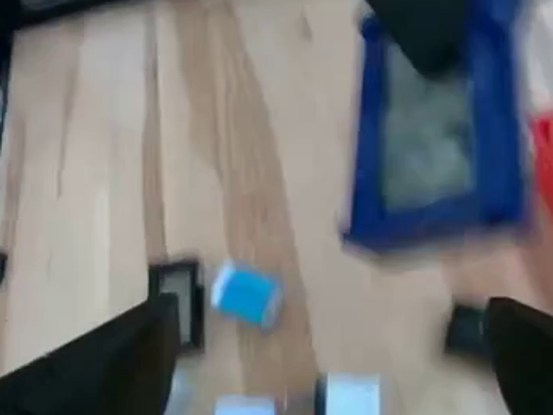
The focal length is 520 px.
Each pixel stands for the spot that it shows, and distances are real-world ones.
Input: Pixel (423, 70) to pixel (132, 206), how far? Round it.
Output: 0.31m
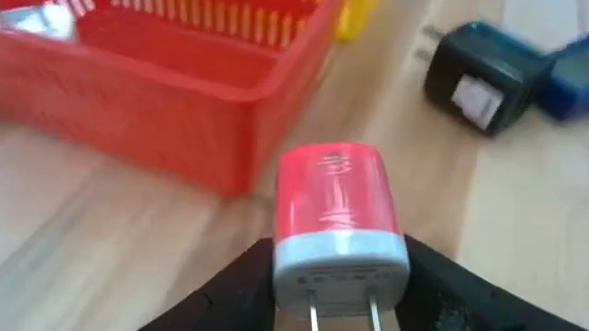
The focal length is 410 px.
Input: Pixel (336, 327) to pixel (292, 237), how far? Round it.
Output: 0.05m
